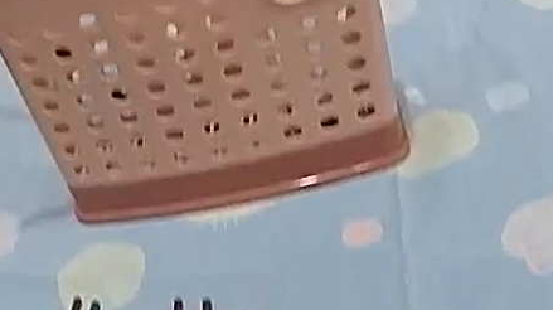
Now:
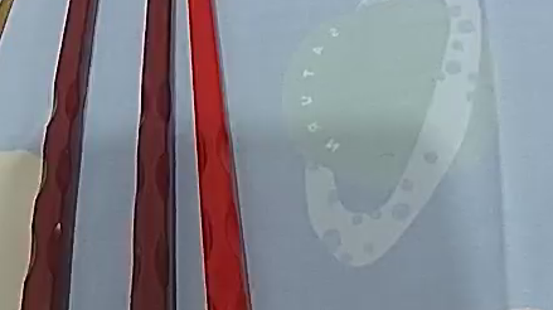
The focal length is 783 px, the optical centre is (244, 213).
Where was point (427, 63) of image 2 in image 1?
out of view
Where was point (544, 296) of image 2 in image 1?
out of view
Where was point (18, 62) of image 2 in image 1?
out of view
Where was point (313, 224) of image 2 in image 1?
out of view
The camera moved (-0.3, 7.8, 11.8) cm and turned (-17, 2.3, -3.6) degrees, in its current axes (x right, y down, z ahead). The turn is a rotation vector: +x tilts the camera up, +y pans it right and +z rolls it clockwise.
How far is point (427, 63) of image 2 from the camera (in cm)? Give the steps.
In image 1: out of view, so can't triangulate
Depth ≈ 15.3 cm
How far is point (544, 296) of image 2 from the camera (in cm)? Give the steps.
In image 1: out of view, so can't triangulate
Depth ≈ 12.4 cm
